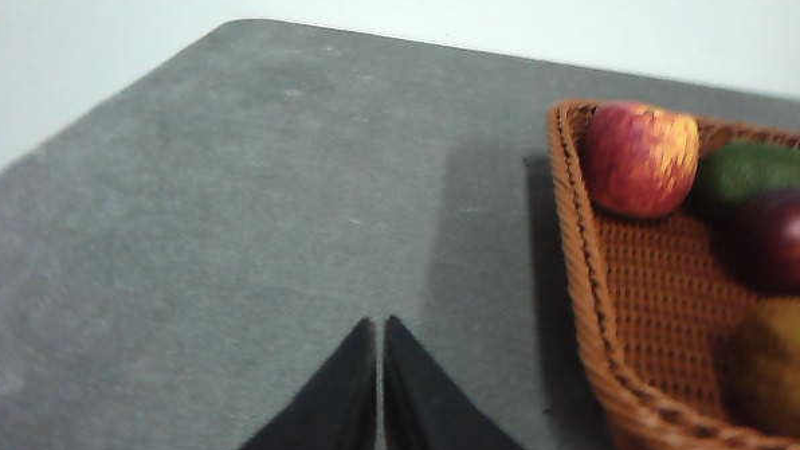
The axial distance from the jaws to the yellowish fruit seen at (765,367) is 101 millimetres.
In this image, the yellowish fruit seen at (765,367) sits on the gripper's right.
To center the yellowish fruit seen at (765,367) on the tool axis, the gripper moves 154 millimetres to the right and 83 millimetres down.
